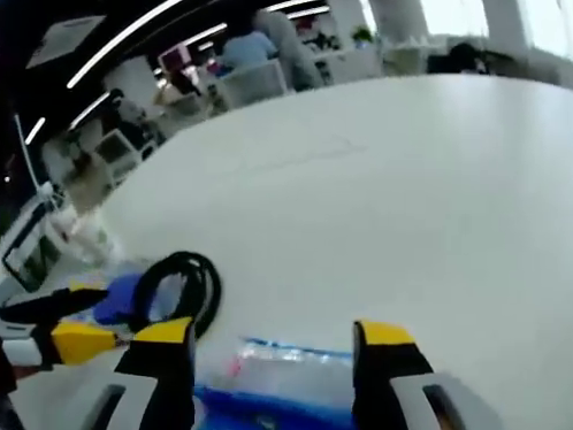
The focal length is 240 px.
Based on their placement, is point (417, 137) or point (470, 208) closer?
point (470, 208)

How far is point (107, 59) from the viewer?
3330mm

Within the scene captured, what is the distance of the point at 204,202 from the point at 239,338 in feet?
0.843

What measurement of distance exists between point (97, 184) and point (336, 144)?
496.6 centimetres

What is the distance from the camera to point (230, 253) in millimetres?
276

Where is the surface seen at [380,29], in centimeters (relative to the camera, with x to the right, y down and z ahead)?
(212.2, -401.9, 388.9)

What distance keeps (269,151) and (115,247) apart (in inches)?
13.60

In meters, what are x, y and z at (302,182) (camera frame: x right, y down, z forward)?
(0.023, -0.047, 0.351)

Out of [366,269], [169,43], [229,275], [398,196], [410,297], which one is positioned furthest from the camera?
[169,43]

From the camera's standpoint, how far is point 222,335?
0.632 ft

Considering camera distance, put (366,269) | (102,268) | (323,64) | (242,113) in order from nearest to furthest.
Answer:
1. (366,269)
2. (102,268)
3. (242,113)
4. (323,64)

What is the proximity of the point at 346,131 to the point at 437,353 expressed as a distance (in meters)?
0.414

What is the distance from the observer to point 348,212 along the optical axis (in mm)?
274

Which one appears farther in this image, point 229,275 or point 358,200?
point 358,200

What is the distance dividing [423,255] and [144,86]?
577.5 centimetres

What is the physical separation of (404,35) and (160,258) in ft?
17.320

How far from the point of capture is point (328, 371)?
14.7cm

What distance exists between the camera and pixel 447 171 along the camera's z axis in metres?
0.275

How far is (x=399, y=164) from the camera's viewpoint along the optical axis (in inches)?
12.52

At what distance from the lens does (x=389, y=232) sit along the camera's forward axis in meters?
0.233

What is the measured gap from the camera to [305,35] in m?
4.508

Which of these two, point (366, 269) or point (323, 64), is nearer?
point (366, 269)

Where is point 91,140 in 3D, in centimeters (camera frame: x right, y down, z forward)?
(-413.6, -162.1, 382.4)
